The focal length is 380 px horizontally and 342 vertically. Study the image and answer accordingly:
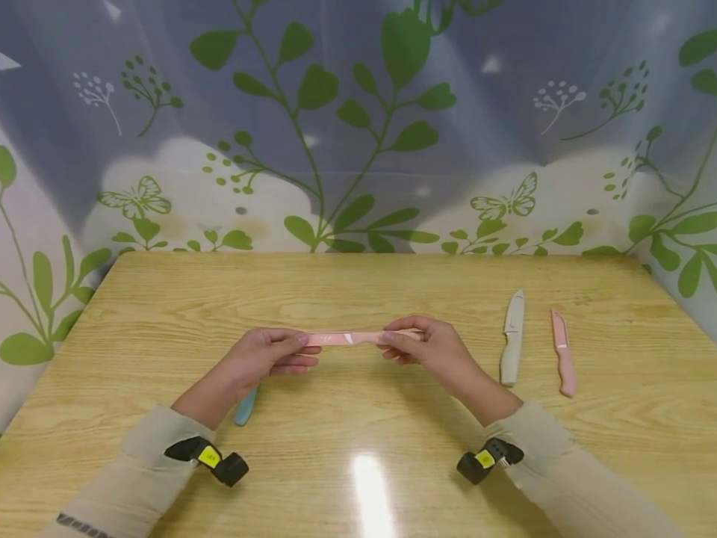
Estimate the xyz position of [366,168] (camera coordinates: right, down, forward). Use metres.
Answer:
(0.012, -0.165, 0.558)

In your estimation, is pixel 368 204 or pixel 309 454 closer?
pixel 309 454

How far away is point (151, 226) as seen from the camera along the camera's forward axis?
0.664 metres

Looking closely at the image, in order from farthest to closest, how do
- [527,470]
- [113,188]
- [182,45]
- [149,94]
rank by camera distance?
[113,188]
[149,94]
[182,45]
[527,470]

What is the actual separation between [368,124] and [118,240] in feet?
1.662

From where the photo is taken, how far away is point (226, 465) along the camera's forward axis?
376 millimetres

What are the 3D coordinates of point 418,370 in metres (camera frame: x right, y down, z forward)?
(0.084, 0.159, 0.537)

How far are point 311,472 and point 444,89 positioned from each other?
1.745ft

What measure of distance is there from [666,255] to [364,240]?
52.5 centimetres

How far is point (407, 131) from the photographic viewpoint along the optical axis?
502mm

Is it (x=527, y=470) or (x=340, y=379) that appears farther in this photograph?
(x=340, y=379)

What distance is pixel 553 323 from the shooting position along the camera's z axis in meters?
0.616

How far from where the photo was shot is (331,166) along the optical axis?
0.554 metres

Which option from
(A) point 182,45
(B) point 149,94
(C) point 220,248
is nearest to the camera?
(A) point 182,45

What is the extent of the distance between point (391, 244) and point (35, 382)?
0.591 metres

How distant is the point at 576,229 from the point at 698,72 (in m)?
0.284

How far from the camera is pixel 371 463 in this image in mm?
438

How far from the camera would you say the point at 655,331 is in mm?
620

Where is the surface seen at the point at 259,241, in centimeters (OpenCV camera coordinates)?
(-18.4, -5.6, 69.3)

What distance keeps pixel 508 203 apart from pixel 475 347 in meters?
0.258

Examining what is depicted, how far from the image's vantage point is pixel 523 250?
73.7cm

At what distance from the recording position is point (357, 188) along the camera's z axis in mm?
589

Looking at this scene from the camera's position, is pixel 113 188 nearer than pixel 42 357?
No
